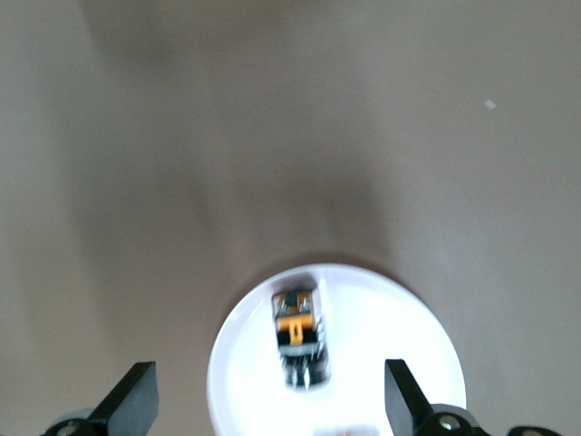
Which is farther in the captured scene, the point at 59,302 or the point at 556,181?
the point at 59,302

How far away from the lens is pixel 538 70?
0.259 meters

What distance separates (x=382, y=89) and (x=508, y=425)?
0.253 m

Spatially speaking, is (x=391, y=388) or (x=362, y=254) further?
(x=362, y=254)

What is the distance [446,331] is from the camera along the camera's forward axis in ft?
0.885

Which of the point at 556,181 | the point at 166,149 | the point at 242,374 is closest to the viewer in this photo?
the point at 556,181

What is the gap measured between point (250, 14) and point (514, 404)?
1.130ft

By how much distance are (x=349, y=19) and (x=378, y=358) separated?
24.8 cm

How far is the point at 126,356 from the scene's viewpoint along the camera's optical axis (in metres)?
0.322

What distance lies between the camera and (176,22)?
0.313 m

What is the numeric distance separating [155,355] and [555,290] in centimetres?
30.4

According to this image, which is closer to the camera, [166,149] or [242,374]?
[242,374]

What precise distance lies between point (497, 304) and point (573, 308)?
0.048m

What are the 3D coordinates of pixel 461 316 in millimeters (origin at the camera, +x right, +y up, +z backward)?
(120, -70, -268)

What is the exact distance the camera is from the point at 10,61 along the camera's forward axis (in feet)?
1.133

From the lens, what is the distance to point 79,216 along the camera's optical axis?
13.03 inches

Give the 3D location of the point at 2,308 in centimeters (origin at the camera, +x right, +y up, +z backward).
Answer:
(-26.0, -8.2, -34.7)

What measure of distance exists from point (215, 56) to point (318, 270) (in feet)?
0.610

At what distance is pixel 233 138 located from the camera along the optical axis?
0.994ft

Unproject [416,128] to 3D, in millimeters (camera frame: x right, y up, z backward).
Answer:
(90, 64, -275)

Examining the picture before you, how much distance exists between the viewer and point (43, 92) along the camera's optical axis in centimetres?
33.8

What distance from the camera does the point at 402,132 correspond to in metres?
0.277

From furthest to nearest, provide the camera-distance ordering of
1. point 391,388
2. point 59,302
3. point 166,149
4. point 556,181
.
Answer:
point 59,302, point 166,149, point 556,181, point 391,388
